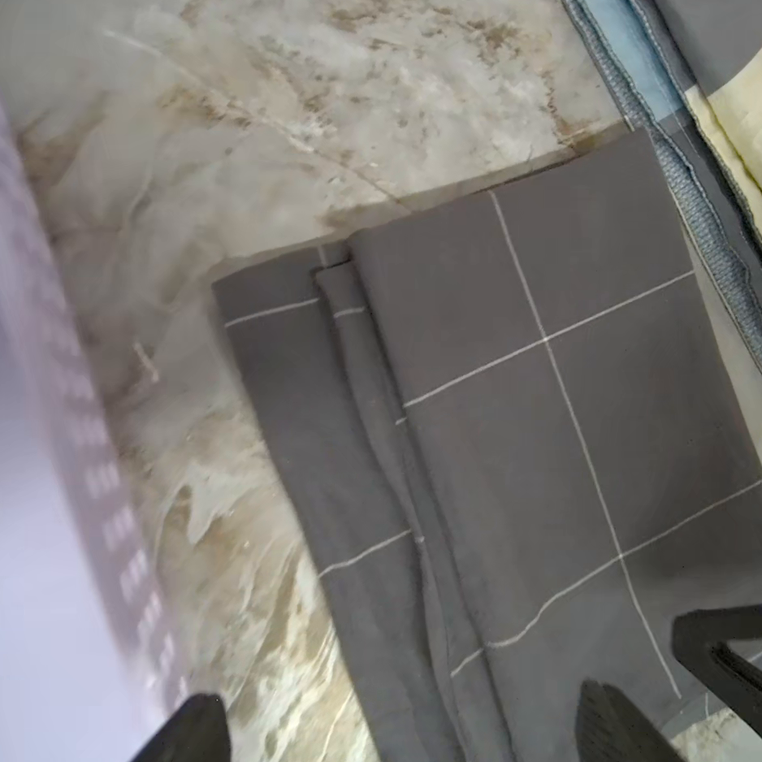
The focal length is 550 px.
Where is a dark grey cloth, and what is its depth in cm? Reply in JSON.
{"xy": [476, 358], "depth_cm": 22.7}
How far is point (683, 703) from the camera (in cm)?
25.3
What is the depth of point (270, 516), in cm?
21.7
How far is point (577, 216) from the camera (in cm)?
24.2
